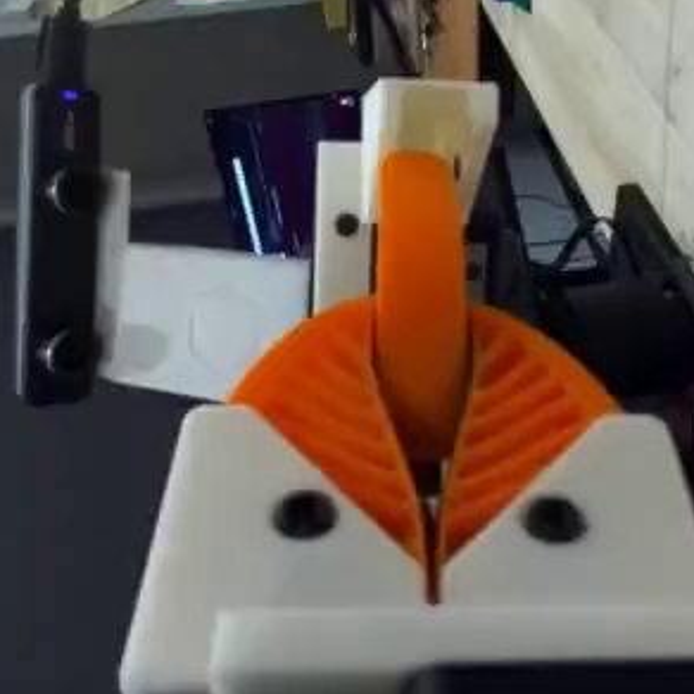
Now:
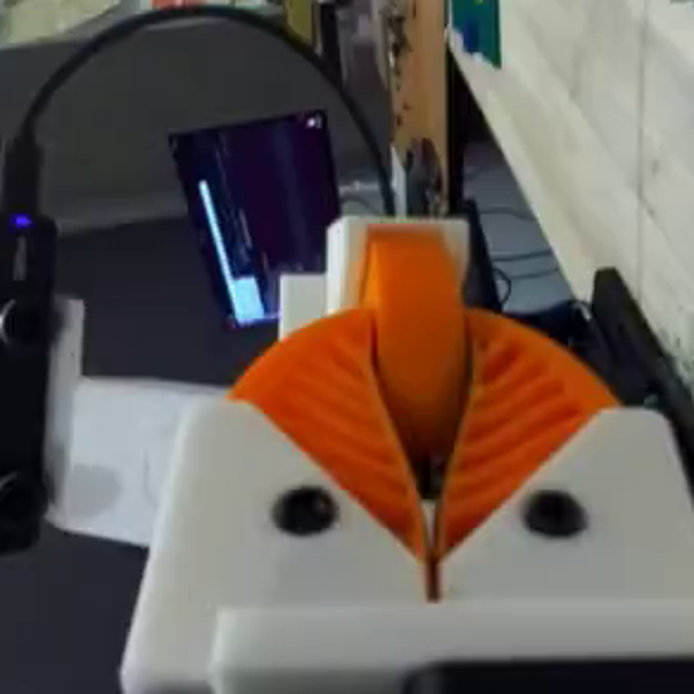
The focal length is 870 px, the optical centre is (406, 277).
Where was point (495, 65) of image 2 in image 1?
[525, 9]
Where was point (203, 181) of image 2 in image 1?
[236, 158]
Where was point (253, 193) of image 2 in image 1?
[286, 172]
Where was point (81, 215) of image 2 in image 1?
hidden
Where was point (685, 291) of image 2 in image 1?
out of view
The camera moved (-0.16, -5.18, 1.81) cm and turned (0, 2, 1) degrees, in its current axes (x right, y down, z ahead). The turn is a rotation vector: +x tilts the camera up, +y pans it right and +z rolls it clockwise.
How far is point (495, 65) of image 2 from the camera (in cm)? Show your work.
In image 1: (525, 9)
Lens distortion: small
With the camera's turn undone = (525, 9) rotated by (0, -2, -1) degrees = (490, 8)
Disparity in y = 8 − 65 = -57 px
Pixels from centre = 8 − 277 = -269 px
Depth = (focal length × move down − pixels from centre × move ahead) / disparity = (870 × (-5.18) − (-269) × 1.81) / (-57) = (-4506.6 − (-486.89)) / (-57) = -4019.71 / (-57) = 70.5 cm
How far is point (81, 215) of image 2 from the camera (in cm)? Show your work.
In image 1: hidden, so can't triangulate
Depth ≈ 371.8 cm
